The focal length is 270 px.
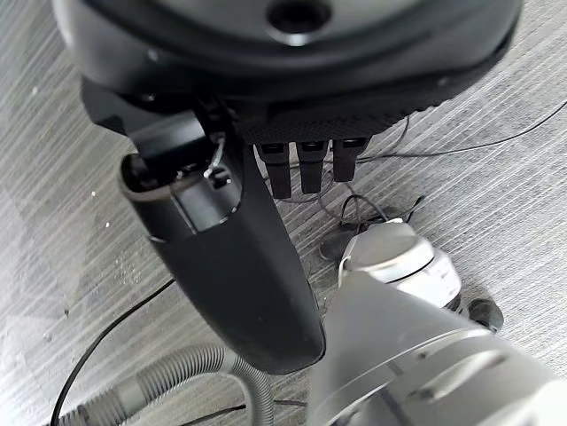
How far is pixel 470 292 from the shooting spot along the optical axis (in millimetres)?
554

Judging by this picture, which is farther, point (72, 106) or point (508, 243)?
point (72, 106)

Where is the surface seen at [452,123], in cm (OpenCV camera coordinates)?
(34.3, -20.0, 54.1)

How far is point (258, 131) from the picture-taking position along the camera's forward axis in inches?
2.69

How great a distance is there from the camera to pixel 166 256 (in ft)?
0.210

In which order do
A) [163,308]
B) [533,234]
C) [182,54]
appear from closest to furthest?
[182,54]
[533,234]
[163,308]

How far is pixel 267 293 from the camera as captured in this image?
0.073 meters

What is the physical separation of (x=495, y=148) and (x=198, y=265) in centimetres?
65.8

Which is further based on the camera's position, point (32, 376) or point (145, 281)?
point (32, 376)

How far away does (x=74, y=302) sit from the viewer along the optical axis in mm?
814

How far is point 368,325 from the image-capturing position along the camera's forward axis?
0.166 metres

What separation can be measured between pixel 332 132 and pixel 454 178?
58.7 cm

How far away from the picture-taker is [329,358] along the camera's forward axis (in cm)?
15.6

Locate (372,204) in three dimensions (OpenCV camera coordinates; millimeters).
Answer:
(195, -40, 580)

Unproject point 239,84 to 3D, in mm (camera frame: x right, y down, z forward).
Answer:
(-8, -26, 50)

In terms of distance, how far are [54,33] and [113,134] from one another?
0.384 m

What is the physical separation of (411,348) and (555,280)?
0.616m

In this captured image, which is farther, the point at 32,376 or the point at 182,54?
the point at 32,376

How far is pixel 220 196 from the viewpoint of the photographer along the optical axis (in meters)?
0.061

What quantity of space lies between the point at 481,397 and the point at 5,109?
1295mm

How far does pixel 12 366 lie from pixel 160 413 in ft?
1.947

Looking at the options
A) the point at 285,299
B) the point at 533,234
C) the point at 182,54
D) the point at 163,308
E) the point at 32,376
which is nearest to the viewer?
the point at 182,54

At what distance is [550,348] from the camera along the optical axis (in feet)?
1.731
